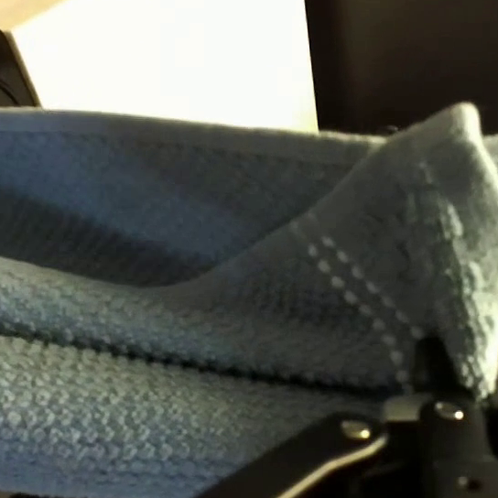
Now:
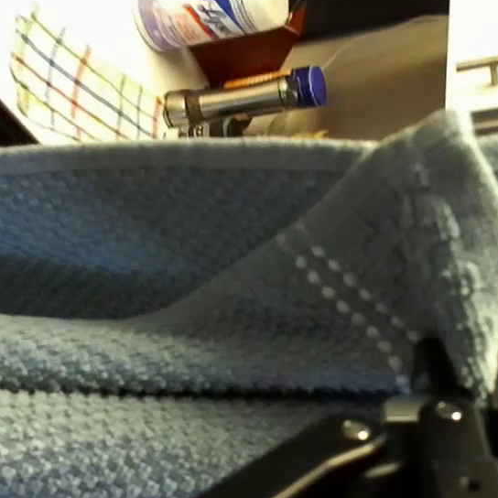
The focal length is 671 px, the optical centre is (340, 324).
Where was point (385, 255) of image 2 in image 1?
moved
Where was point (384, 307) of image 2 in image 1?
moved
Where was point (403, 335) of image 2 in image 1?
moved
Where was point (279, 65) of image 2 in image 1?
hidden
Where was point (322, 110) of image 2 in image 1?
hidden
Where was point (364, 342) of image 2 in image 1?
moved
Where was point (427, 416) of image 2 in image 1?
on the gripper
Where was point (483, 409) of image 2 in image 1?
on the gripper
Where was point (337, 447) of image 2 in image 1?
on the gripper
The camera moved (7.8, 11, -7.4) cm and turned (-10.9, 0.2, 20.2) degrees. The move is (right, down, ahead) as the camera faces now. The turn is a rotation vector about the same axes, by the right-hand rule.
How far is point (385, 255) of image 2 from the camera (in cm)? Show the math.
In image 1: it moved, so can't triangulate
Estimated depth ≈ 14.0 cm
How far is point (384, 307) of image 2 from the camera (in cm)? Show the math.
In image 1: it moved, so can't triangulate
Estimated depth ≈ 14.7 cm
